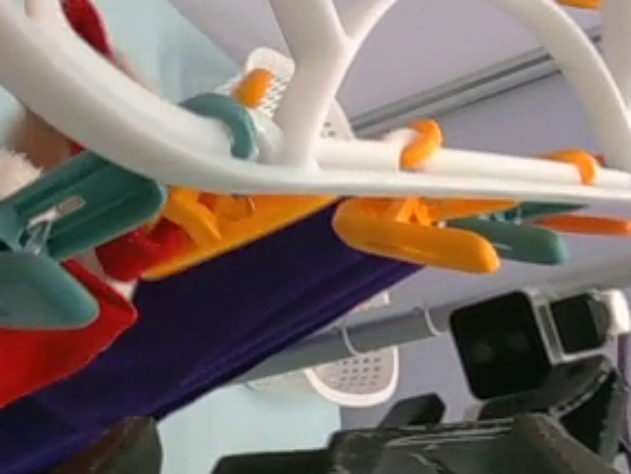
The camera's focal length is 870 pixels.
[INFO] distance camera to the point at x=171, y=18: 0.879 m.
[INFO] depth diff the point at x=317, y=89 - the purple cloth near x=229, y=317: -0.185 m.
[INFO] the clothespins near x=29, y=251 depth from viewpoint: 0.143 m.
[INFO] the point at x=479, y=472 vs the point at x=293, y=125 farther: The point at x=479, y=472.
